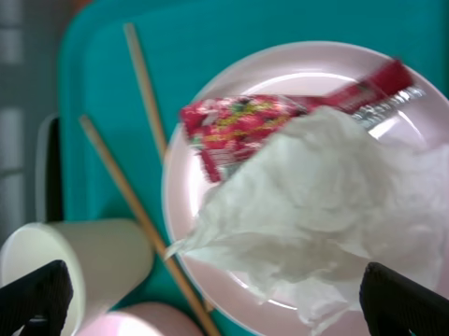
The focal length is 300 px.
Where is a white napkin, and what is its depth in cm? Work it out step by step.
Position in the image: (271, 224)
Opposite edges: (243, 164), (439, 272)
Apparent span = √((439 − 243)² + (272 − 164)²) = 224 px
Physical span ≈ 11.8 cm
Distance from the camera = focal length × physical span ÷ apparent span = 300 × 11.8 ÷ 224 = 15.8 cm
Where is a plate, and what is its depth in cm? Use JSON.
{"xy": [305, 68], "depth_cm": 18.6}
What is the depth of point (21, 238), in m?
0.187
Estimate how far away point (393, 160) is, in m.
0.167
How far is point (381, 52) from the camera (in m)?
0.181
